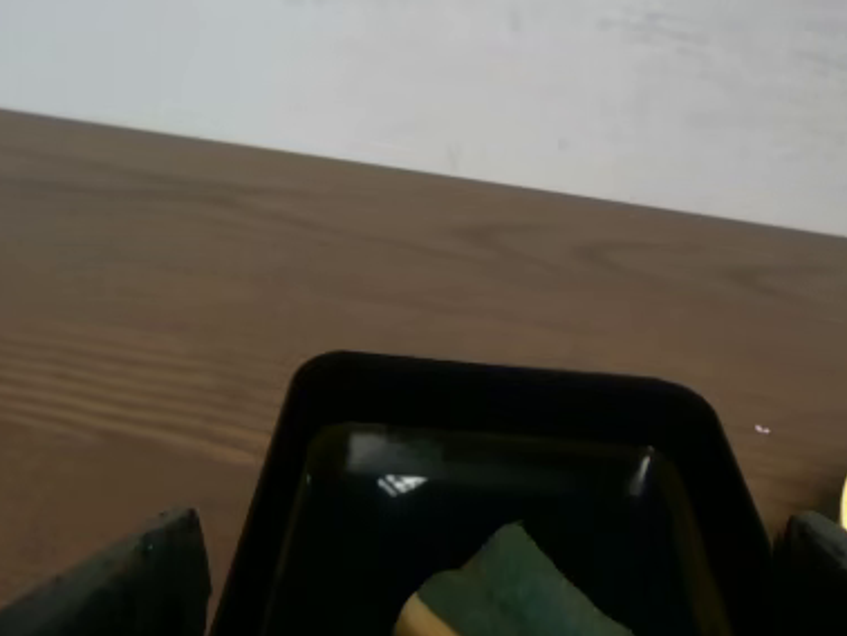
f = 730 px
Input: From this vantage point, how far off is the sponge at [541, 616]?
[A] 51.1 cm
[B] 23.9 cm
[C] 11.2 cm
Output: [B]
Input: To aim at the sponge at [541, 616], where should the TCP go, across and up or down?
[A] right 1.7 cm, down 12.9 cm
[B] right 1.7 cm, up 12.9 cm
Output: [A]
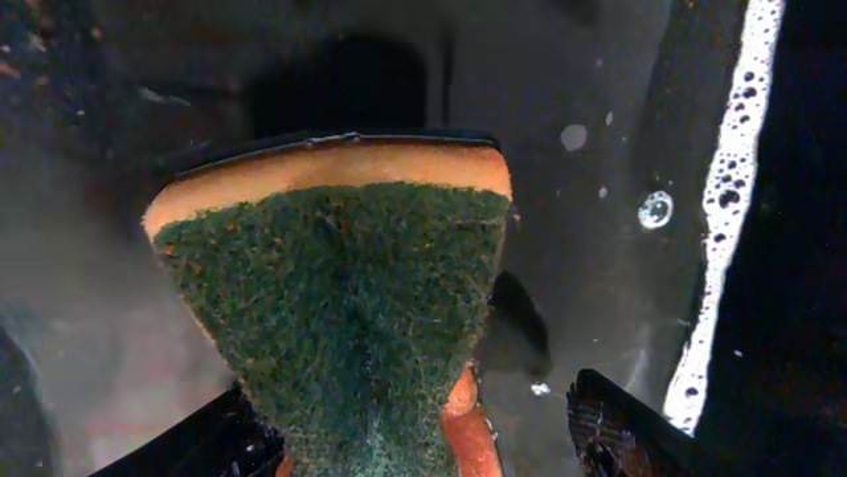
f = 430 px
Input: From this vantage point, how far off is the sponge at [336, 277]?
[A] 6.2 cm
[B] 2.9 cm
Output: [A]
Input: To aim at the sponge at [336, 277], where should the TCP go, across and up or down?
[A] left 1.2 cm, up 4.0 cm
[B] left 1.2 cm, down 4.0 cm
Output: [A]
